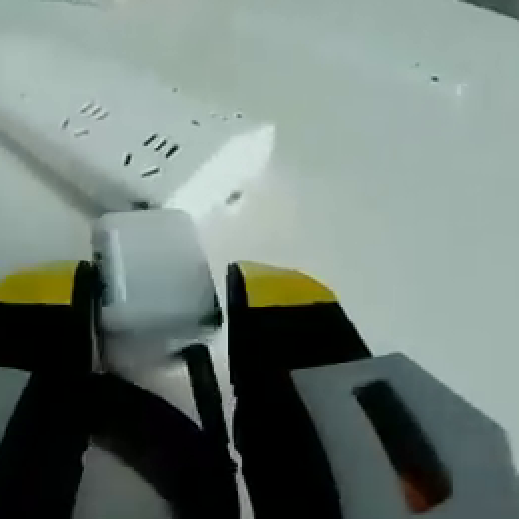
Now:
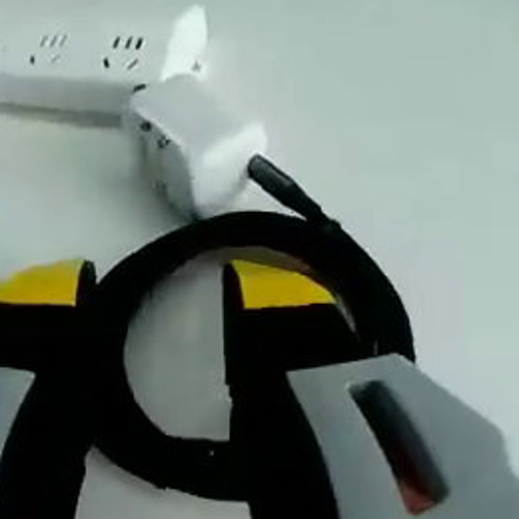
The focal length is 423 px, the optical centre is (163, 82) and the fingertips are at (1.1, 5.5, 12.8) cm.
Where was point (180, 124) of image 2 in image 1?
[130, 273]
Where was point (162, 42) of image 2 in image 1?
[199, 157]
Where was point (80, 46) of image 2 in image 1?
[113, 130]
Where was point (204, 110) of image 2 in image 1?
[168, 265]
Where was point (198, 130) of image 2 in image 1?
[145, 288]
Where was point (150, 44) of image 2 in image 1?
[183, 156]
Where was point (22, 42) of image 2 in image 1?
[68, 100]
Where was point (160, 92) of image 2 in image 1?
[140, 224]
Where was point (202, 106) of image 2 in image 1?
[170, 259]
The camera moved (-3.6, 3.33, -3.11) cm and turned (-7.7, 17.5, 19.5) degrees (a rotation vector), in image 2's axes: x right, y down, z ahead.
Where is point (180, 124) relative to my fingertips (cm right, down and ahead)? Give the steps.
In image 1: (130, 273)
Lens distortion: noticeable, but triangulation still works here
Without the rotation = (130, 273) rotated by (7.7, -17.5, -19.5) degrees = (59, 238)
Disparity in x = 59 − 180 = -121 px
Pixels from centre = 59 − 163 = -104 px
Depth = (focal length × move right − pixels from centre × move ahead) ÷ disparity = (423 × (-3.6) − (-104) × (-3.11)) ÷ (-121) = (-1522.8 − 323.44) ÷ (-121) = -1846.24 ÷ (-121) = 15.3 cm
Right of the camera = (x − centre x) × depth ÷ focal length = (180 − 163) × 15.3 ÷ 423 = 0.6 cm
Down from the camera = (y − centre y) × depth ÷ focal length = (124 − 82) × 15.3 ÷ 423 = 1.5 cm
From the fingertips = (right, down, depth) − fingertips = (0.6, 1.5, 15.3) − (1.1, 5.5, 12.8) = (-0.5, -4.0, 2.5) cm
Is that point where the fingertips would close? no
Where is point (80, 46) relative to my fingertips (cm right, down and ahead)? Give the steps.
In image 1: (113, 130)
Lens distortion: small
Without the rotation = (113, 130) rotated by (7.7, -17.5, -19.5) degrees = (-13, 113)
Disparity in x = -13 − 80 = -93 px
Pixels from centre = -13 − 163 = -176 px
Depth = (focal length × move right − pixels from centre × move ahead) ÷ disparity = (423 × (-3.6) − (-176) × (-3.11)) ÷ (-93) = (-1522.8 − 547.36) ÷ (-93) = -2070.16 ÷ (-93) = 22.3 cm
Right of the camera = (x − centre x) × depth ÷ focal length = (80 − 163) × 22.3 ÷ 423 = -4.4 cm
Down from the camera = (y − centre y) × depth ÷ focal length = (46 − 82) × 22.3 ÷ 423 = -1.9 cm
From the fingertips = (right, down, depth) − fingertips = (-4.4, -1.9, 22.3) − (1.1, 5.5, 12.8) = (-5.5, -7.4, 9.5) cm
Is that point where the fingertips would close? no
